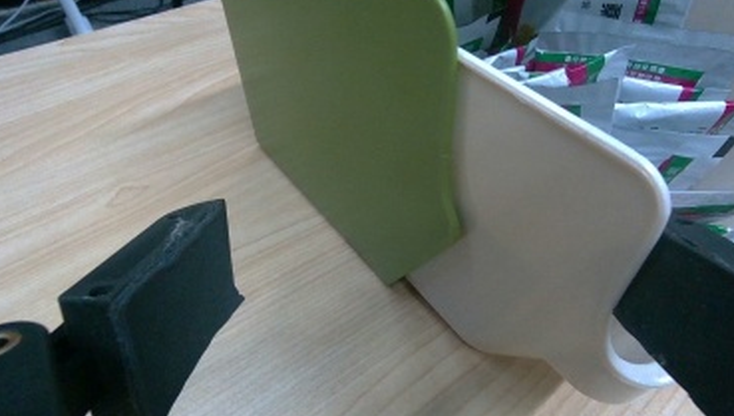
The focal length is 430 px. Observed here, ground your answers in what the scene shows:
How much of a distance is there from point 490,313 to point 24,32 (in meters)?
2.041

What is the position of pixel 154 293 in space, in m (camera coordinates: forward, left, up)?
(0.068, 0.033, -0.013)

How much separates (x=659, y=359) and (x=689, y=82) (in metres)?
0.133

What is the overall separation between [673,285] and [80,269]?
0.719 ft

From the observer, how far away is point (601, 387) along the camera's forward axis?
0.098 metres

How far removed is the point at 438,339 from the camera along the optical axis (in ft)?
0.565

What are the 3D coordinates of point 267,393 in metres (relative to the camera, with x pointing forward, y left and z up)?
(0.159, 0.037, -0.068)

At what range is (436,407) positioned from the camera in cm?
15.6

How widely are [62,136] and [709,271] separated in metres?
0.303

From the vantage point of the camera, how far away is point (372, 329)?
0.175m

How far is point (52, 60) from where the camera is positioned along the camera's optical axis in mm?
306

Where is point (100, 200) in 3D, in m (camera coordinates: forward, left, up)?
(0.222, 0.136, 0.004)

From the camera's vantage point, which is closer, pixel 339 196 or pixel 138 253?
pixel 138 253

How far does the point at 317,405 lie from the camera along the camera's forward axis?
0.157 meters

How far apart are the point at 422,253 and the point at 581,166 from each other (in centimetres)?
7.8

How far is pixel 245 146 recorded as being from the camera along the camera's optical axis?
0.248m

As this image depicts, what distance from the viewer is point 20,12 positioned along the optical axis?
1592 mm

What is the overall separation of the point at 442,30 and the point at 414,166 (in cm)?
4.1

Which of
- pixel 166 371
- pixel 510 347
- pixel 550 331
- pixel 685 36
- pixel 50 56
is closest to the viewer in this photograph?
pixel 166 371

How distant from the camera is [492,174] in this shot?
0.091m

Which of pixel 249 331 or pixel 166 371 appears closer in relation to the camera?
pixel 166 371

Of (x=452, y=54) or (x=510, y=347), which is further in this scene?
(x=510, y=347)

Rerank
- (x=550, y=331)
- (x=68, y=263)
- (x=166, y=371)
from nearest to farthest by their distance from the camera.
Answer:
(x=166, y=371), (x=550, y=331), (x=68, y=263)
